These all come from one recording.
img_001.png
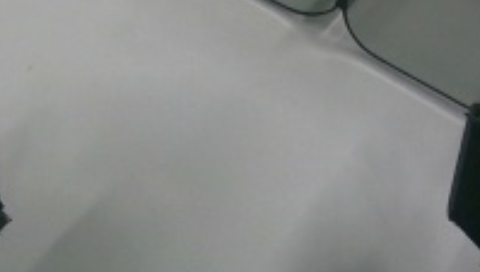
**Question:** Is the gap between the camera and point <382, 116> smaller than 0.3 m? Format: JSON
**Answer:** {"result": true}

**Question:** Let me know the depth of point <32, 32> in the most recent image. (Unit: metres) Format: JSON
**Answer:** {"result_m": 0.139}

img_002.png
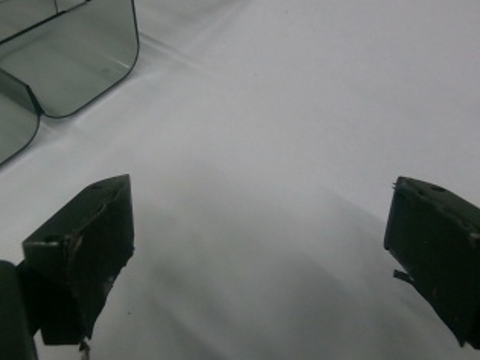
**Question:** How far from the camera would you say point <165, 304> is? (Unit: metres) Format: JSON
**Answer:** {"result_m": 0.107}

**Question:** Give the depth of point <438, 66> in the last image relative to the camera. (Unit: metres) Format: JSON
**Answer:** {"result_m": 0.203}

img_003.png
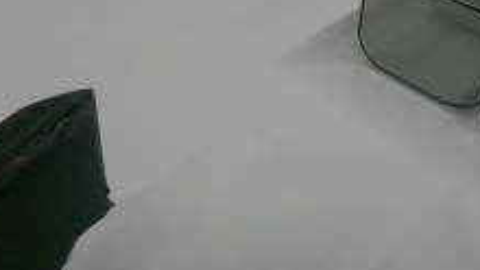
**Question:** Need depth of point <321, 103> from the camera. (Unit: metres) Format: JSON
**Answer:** {"result_m": 0.185}

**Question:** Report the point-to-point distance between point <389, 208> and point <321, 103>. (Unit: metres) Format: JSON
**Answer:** {"result_m": 0.053}

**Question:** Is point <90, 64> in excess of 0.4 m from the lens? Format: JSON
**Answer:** {"result": false}

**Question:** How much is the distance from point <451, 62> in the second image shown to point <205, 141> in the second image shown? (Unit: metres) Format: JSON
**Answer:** {"result_m": 0.166}

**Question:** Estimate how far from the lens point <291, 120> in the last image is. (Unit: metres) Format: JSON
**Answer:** {"result_m": 0.178}

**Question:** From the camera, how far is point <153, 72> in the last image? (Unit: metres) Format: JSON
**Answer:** {"result_m": 0.199}

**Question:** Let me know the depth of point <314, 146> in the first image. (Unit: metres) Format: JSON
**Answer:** {"result_m": 0.134}

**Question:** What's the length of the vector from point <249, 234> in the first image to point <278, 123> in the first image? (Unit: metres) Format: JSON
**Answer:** {"result_m": 0.032}

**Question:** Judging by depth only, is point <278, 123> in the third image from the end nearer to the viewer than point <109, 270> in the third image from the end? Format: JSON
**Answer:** {"result": false}

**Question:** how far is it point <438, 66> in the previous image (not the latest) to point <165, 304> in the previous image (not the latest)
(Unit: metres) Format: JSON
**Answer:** {"result_m": 0.204}

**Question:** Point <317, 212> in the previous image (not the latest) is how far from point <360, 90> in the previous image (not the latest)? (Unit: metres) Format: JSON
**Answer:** {"result_m": 0.085}

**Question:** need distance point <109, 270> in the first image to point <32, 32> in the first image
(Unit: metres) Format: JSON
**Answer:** {"result_m": 0.072}

